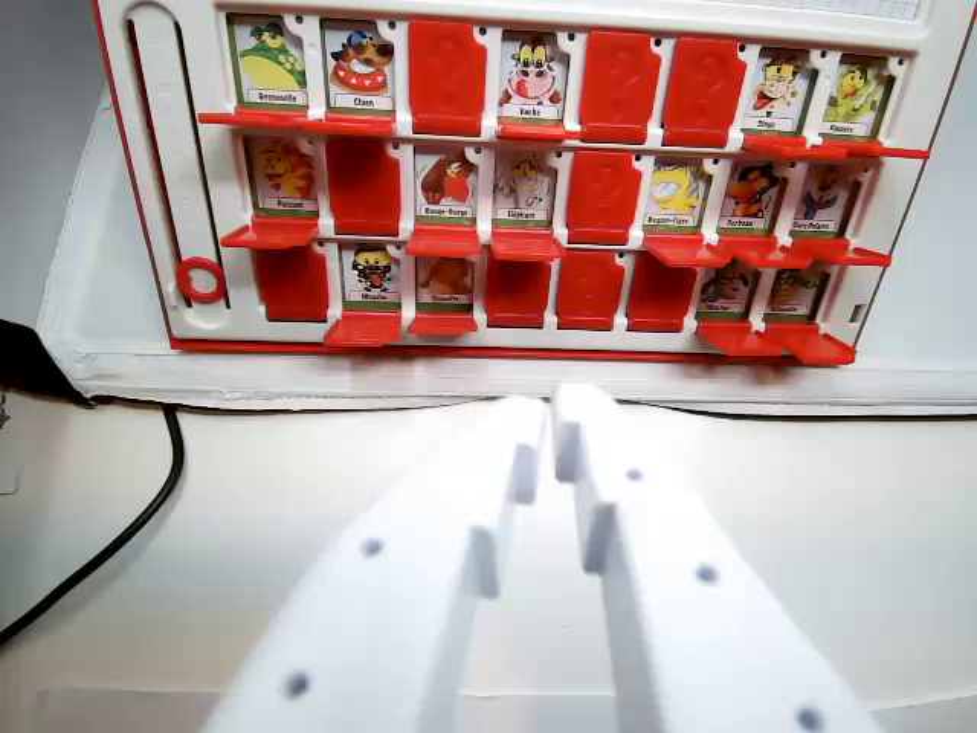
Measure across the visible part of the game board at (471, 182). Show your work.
True size: about 31.1 cm
Opposite edges: (135, 182), (915, 182)
Size in the image = 915 - 135 = 780 px
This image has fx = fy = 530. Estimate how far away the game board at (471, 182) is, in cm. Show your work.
Depth = focal length * true size / size in the image = 530 * 31.1 / 780 = 21.1 cm
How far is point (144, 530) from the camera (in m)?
0.226
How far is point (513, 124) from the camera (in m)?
0.203
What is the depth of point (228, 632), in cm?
21.4
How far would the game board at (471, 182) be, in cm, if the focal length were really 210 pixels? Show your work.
Depth = focal length * true size / size in the image = 210 * 31.1 / 780 = 8.4 cm
